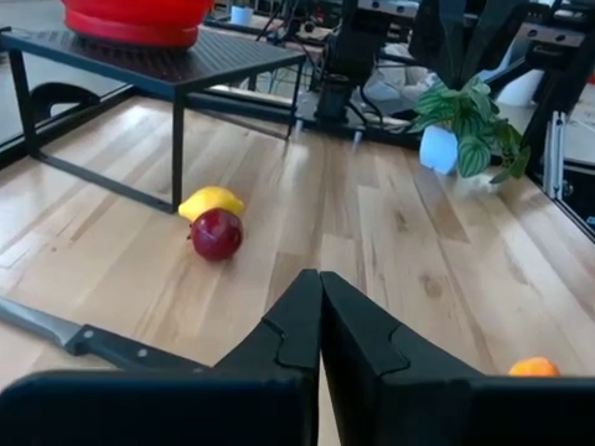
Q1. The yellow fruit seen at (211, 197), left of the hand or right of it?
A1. Left.

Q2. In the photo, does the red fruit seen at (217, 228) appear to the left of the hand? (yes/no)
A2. Yes.

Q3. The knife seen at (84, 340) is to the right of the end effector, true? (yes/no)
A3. No.

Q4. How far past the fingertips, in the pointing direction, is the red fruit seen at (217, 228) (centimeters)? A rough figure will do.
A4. 24 cm.

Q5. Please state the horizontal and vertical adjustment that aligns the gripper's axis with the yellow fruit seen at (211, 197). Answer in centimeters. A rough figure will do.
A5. Left: 8 cm, then down: 5 cm.

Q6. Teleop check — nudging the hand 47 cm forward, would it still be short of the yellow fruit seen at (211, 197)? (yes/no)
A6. No.

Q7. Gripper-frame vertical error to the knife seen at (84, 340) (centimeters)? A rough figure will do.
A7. Down: 10 cm.

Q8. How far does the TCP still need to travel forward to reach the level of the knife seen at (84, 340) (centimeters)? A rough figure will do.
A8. 12 cm.

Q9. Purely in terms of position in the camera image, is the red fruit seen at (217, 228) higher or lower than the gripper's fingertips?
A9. Higher.

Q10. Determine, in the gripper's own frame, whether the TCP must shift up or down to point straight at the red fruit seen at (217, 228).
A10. Down.

